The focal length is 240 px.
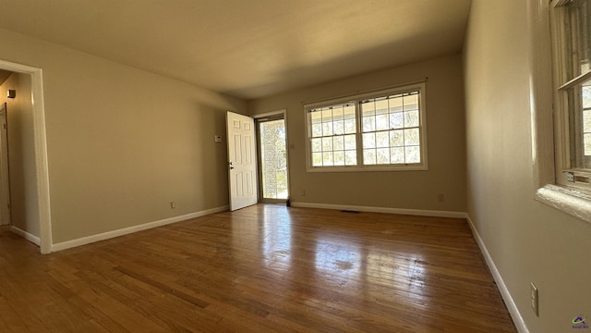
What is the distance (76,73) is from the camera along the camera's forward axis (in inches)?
122

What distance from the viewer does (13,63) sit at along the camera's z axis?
2.63 meters

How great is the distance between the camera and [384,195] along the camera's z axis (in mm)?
4277

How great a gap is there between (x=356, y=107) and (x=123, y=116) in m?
3.90

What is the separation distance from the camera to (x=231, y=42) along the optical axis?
3059 millimetres

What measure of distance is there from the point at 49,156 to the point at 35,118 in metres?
0.46

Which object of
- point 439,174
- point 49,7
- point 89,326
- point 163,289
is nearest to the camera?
point 89,326

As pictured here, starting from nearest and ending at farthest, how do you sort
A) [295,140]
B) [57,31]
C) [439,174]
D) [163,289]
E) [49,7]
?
[163,289]
[49,7]
[57,31]
[439,174]
[295,140]

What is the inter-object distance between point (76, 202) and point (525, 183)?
14.5 ft

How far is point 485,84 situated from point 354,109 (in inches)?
105

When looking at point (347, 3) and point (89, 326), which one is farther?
point (347, 3)

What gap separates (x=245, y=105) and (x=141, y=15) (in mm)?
3437

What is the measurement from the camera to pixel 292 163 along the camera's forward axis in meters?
5.29

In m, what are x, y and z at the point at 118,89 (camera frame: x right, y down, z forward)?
(-2.63, -1.15, 3.52)

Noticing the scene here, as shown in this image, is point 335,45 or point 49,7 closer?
point 49,7

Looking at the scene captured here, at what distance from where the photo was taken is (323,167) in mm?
4906

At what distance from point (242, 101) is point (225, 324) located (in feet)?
16.7

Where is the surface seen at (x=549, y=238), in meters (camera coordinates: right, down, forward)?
(0.98, 0.28, 0.91)

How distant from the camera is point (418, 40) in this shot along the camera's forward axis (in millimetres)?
3188

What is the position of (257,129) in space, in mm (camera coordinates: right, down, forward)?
(-958, -935, 5910)

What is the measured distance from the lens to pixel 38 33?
2709 millimetres

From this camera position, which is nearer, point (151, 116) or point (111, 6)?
point (111, 6)

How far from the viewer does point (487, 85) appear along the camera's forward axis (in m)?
1.92
